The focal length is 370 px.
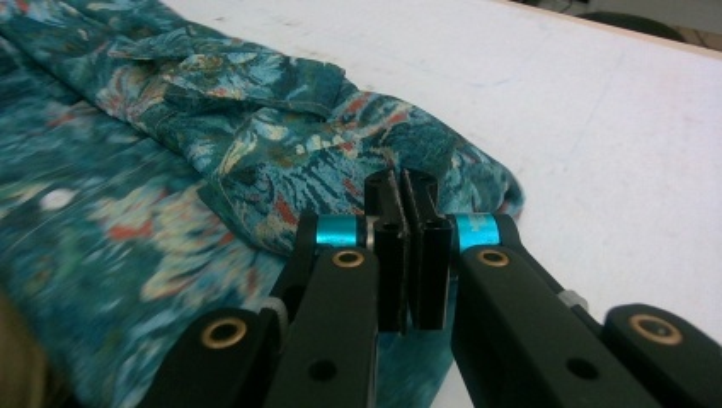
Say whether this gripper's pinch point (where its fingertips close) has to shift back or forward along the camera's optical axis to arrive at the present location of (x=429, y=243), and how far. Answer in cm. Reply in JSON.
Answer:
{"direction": "back", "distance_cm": 2.9}

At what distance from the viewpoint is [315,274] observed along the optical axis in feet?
0.224

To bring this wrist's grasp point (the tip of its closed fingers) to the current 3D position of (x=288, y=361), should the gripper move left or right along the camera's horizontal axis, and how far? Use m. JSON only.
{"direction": "left", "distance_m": 0.018}

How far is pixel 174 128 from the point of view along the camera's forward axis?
22.6 centimetres

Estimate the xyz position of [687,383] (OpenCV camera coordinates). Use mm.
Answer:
(42, 23, 47)

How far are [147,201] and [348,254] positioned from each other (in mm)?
178

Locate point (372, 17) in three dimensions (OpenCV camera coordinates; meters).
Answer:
(0.013, -0.204, 0.404)

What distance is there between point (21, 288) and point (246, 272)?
103 mm

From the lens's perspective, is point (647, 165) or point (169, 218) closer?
point (169, 218)

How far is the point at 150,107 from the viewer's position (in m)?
0.240

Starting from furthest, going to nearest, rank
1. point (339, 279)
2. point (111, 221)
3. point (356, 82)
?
point (356, 82) → point (111, 221) → point (339, 279)

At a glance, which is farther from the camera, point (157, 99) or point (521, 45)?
point (521, 45)

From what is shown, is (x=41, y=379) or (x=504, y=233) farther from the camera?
(x=41, y=379)

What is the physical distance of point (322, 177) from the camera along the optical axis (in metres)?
0.155

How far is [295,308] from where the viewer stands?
0.241 feet

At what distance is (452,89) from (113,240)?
25.8 centimetres

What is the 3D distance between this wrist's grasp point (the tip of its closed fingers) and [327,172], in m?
0.051

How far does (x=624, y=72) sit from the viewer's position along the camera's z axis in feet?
1.089

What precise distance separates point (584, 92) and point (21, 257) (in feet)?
1.292

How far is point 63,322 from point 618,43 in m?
0.494

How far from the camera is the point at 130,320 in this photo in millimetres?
159

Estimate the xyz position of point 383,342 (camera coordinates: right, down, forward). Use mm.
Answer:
(9, 56, 147)

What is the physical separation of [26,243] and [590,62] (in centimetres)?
44.3

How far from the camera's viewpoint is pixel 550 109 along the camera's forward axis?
0.287 m

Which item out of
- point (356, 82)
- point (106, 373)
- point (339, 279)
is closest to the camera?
point (339, 279)

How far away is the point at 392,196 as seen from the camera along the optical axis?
9.9 cm

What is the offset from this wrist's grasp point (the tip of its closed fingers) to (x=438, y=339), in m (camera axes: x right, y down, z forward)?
(0.023, 0.048, 0.037)
